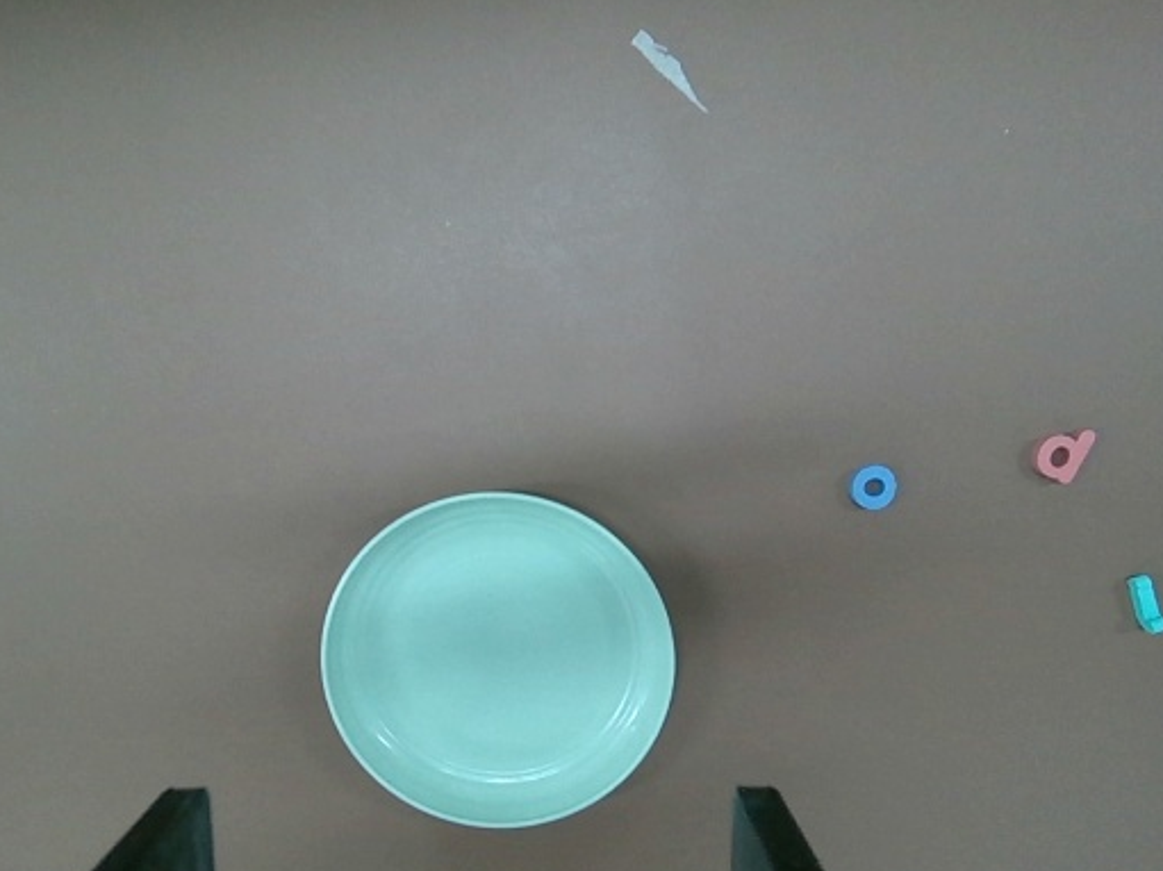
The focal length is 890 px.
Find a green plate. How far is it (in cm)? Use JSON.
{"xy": [501, 646], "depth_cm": 51.2}
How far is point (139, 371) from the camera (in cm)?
49.8
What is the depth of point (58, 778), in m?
0.54
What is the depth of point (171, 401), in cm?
50.0
